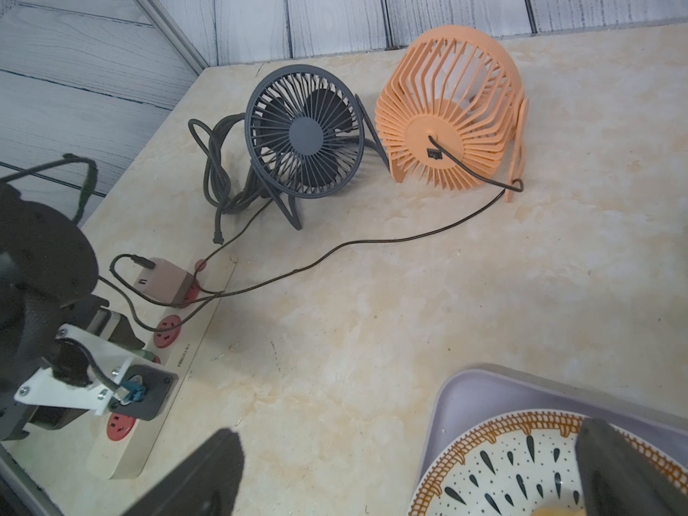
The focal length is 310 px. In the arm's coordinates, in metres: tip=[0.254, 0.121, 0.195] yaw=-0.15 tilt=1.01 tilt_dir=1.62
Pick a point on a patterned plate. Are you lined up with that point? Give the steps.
Patterned plate: pixel (507, 470)
Spot straight below the gripper: (462, 444)
Gap right in the picture ≈ 0.026 m
Gap up in the picture ≈ -0.014 m
Picture right, in the arm's axes = (cos(yaw), sin(yaw)) = (cos(-0.15), sin(-0.15)) = (0.989, -0.149)
Picture up, in the arm's axes = (-sin(yaw), cos(yaw)) = (0.149, 0.989)
Move = gap right × picture right + gap up × picture up = 0.026 × (0.989, -0.149) + (-0.014) × (0.149, 0.989) = (0.024, -0.018) m
Target = tip + move = (0.254, 0.121) + (0.024, -0.018) = (0.278, 0.103) m
Length of the move = √(0.024² + (-0.018)²) = 0.030 m
Lined up (within 0.02 m)? 0.030 ≥ 0.02, so no
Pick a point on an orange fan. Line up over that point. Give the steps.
Orange fan: pixel (454, 98)
Spot straight below the gripper: (462, 444)
Gap right in the picture ≈ 0.026 m (as if seen from straight overhead; perspective puts the point's pixel left of the landing spot)
Gap up in the picture ≈ 0.258 m
Picture right, in the arm's axes = (cos(yaw), sin(yaw)) = (cos(-0.15), sin(-0.15)) = (0.989, -0.149)
Picture up, in the arm's axes = (-sin(yaw), cos(yaw)) = (0.149, 0.989)
Move = gap right × picture right + gap up × picture up = 0.026 × (0.989, -0.149) + 0.258 × (0.149, 0.989) = (0.064, 0.251) m
Target = tip + move = (0.254, 0.121) + (0.064, 0.251) = (0.318, 0.372) m
Length of the move = √(0.064² + 0.251²) = 0.259 m
Lined up before moving (within 0.02 m)? 0.259 ≥ 0.02, so no
